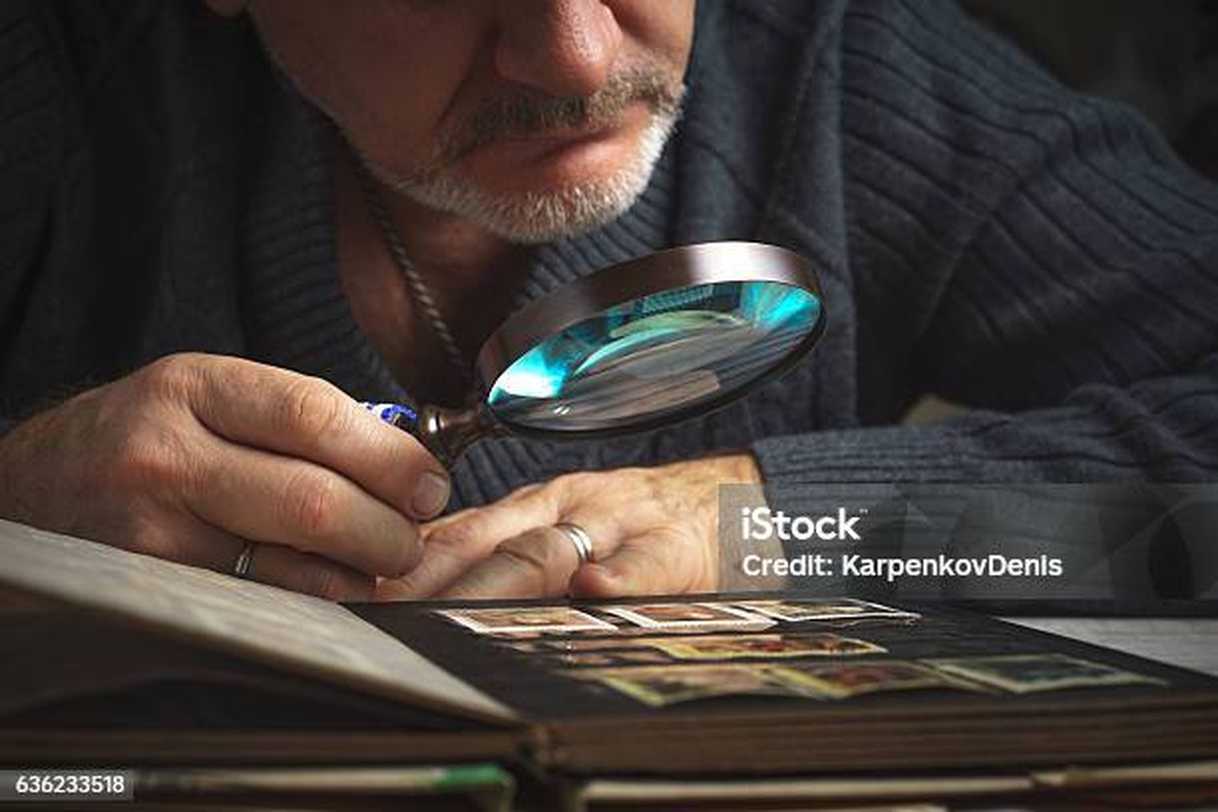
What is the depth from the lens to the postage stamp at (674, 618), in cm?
92.7
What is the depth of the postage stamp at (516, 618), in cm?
91.4
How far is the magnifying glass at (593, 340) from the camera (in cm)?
95.7
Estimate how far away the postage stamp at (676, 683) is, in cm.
82.2
